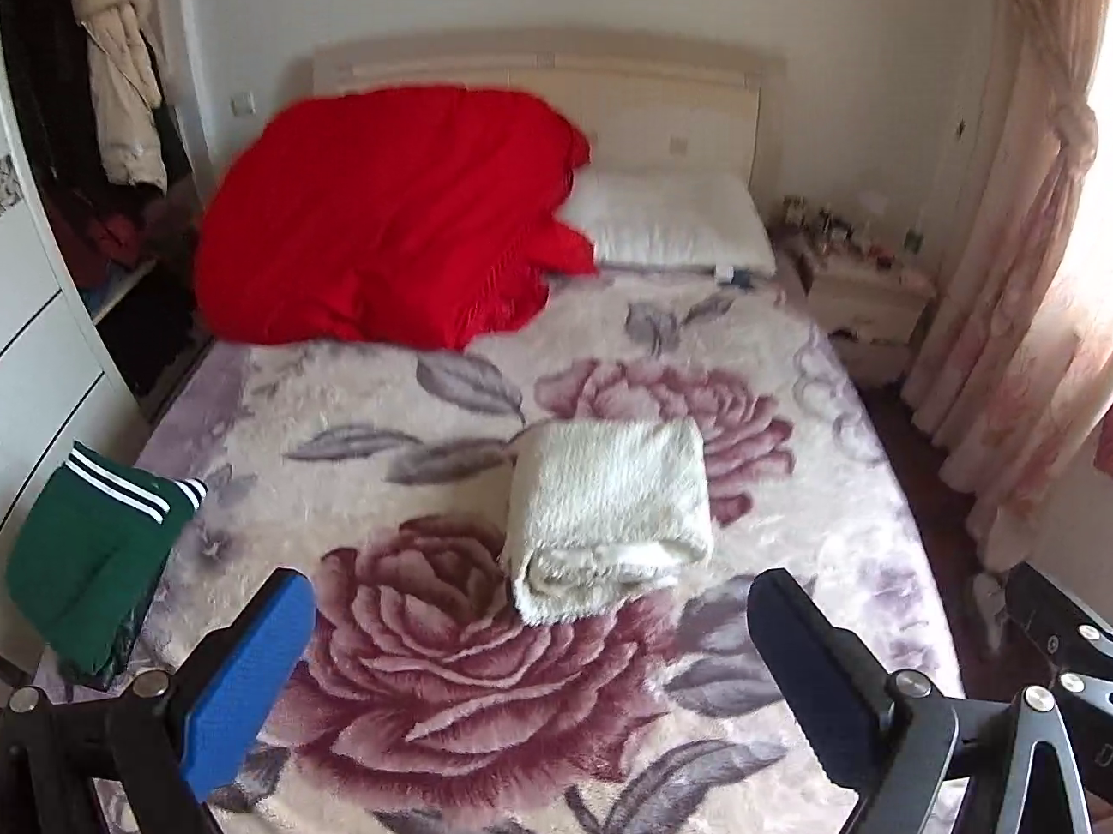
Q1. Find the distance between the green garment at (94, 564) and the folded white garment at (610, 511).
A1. 67.4cm.

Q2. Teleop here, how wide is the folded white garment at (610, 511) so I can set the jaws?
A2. 23.7cm.

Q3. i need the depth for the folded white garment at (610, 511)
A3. 58.1cm.

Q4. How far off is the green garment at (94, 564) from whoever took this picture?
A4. 50.4cm.

